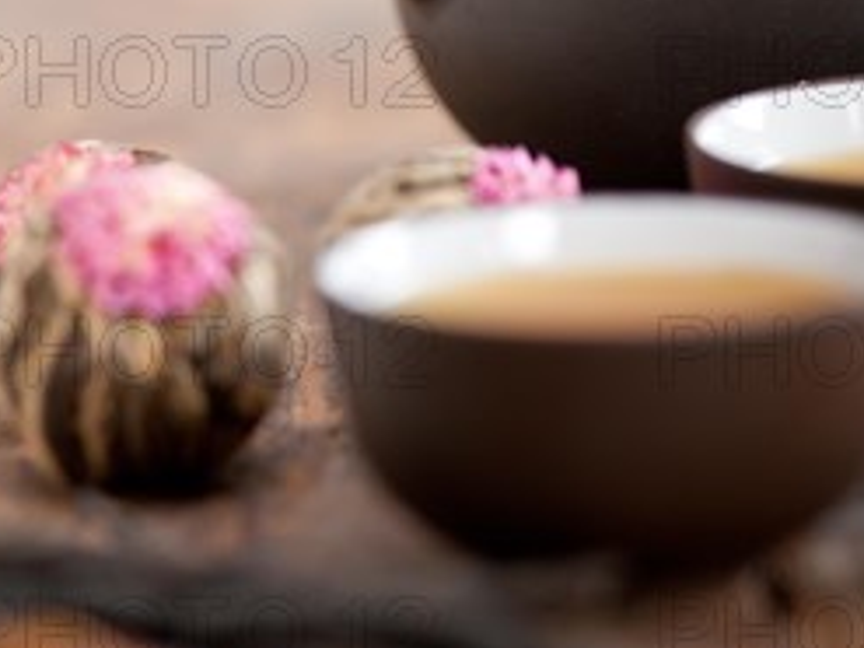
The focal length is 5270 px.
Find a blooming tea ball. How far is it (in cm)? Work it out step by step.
Pixel: (141, 327)
Opposite edges: (124, 488), (166, 162)
Apparent size = √((166 - 124)² + (488 - 162)²) = 329 px
Actual size ≈ 3.5 cm
Distance from the camera = focal length · actual size / apparent size = 5270 · 3.5 / 329 = 56.1 cm
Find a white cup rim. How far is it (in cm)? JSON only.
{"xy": [617, 243], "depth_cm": 54.5}
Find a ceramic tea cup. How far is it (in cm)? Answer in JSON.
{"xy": [624, 366], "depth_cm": 51.0}
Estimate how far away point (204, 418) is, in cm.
55.6
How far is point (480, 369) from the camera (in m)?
0.514
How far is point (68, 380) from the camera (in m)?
0.552
